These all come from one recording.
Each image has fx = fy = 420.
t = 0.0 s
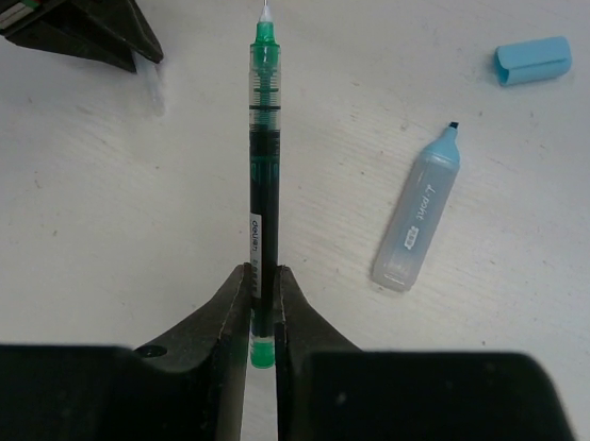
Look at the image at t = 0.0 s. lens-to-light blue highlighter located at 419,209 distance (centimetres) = 23.1
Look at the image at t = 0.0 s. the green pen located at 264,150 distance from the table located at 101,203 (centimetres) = 16.2
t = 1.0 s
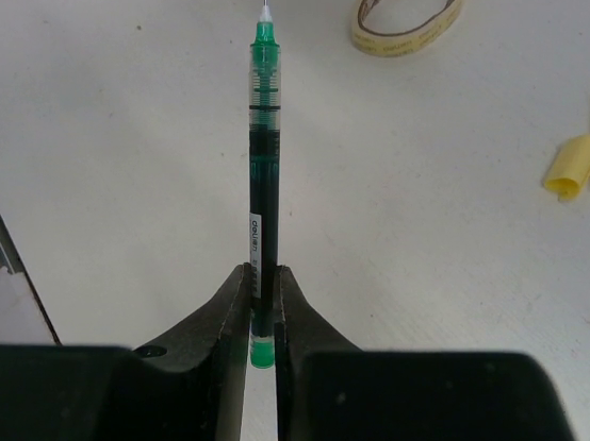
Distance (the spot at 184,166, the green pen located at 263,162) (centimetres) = 24.1
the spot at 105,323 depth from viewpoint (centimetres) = 31.2
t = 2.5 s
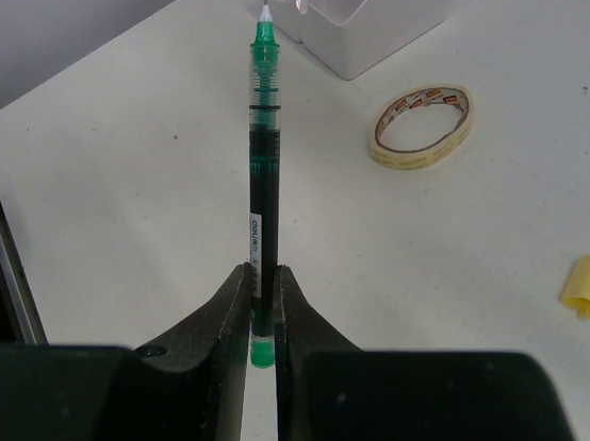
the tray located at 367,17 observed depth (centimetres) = 40.0
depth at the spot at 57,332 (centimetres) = 37.0
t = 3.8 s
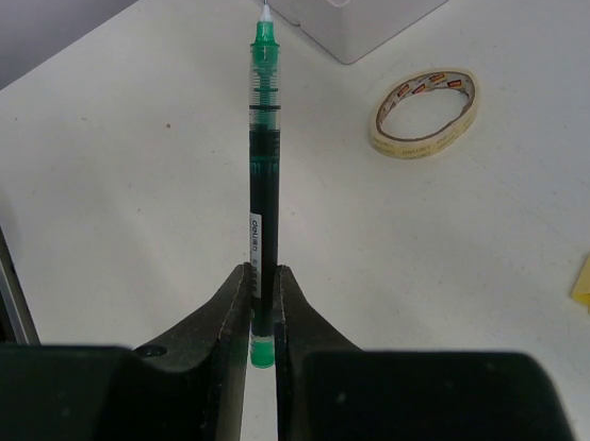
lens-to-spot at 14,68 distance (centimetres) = 59.0
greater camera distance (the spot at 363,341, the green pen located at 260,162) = spot at 363,341
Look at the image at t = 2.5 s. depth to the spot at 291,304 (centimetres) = 10.4
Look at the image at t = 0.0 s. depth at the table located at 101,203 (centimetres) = 24.6
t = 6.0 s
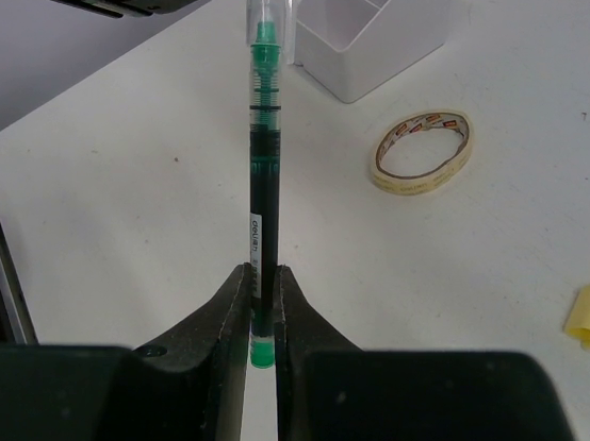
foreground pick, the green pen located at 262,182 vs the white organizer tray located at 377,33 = green pen
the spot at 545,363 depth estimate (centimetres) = 29.0
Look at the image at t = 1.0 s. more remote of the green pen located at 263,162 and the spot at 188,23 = spot at 188,23
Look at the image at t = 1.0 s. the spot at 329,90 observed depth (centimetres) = 35.6
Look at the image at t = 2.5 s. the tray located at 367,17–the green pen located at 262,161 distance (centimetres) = 33.3
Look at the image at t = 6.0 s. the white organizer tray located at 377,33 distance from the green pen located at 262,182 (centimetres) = 33.4
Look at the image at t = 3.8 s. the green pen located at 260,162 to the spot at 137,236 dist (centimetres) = 29.7
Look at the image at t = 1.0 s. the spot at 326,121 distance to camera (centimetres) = 34.6
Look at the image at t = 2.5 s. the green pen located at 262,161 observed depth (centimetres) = 12.7
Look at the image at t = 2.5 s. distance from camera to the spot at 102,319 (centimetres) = 36.8
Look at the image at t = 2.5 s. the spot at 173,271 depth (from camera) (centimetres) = 37.8
